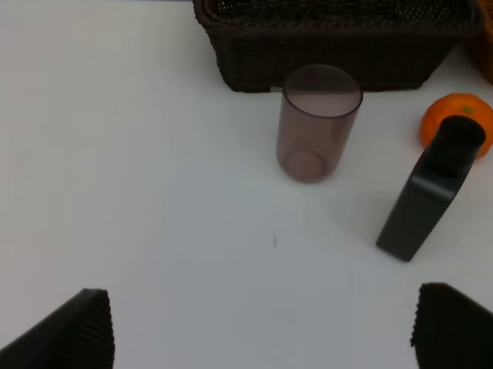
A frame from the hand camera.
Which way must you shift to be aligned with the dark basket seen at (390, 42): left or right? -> right
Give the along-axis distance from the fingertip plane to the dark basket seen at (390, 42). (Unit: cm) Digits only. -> 37.7
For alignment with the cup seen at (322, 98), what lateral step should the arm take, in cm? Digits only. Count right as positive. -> 6.1
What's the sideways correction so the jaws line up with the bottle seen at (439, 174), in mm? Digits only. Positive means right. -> 133
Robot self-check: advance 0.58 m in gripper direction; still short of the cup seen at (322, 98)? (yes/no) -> No.
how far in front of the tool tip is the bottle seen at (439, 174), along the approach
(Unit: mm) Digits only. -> 211
